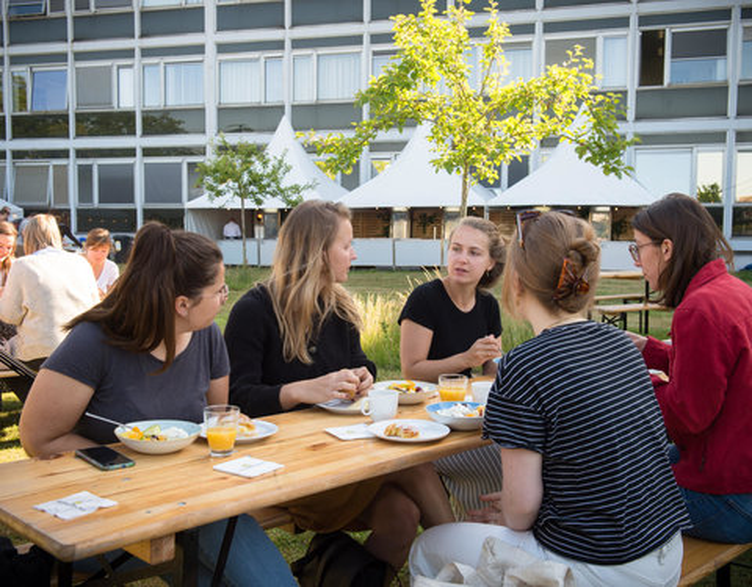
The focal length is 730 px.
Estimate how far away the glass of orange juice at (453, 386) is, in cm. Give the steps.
Edge pixels: (438, 387), (467, 387)
Real size ≈ 12.6 cm
Size in pixels = 467 − 438 = 29 px
Distance from the camera = focal length × real size / size in pixels = 730 × 12.6 / 29 = 317.2 cm
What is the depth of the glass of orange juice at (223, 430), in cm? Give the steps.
Edge pixels: (220, 404), (220, 456)
Real size ≈ 16.5 cm
Size in pixels = 456 − 404 = 52 px
Distance from the camera = focal length × real size / size in pixels = 730 × 16.5 / 52 = 231.6 cm
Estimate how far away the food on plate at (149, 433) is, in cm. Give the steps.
Edge pixels: (120, 432), (187, 432)
Real size ≈ 21.9 cm
Size in pixels = 187 − 120 = 67 px
Distance from the camera = focal length × real size / size in pixels = 730 × 21.9 / 67 = 238.6 cm
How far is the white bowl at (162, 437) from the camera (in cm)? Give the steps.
Edge pixels: (114, 434), (200, 434)
Real size ≈ 27.0 cm
Size in pixels = 200 − 114 = 86 px
Distance from the camera = focal length × real size / size in pixels = 730 × 27.0 / 86 = 229.2 cm
